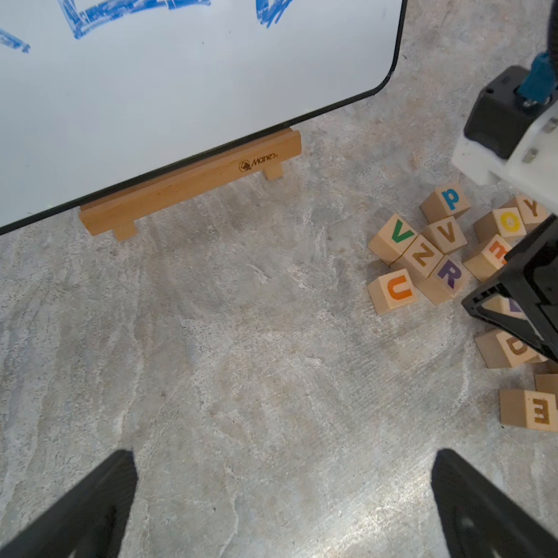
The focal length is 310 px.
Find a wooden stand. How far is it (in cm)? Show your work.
Position in the image: (192, 189)
Edges: (87, 229), (301, 146)
Size in the image = sqrt((301 - 87)**2 + (229 - 146)**2) = 230 px
True size ~ 19.0 cm
Depth = focal length * true size / size in the image = 310 * 19.0 / 230 = 25.6 cm
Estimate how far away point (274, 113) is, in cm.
27.4
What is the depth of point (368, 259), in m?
0.319
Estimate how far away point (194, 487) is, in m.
0.250
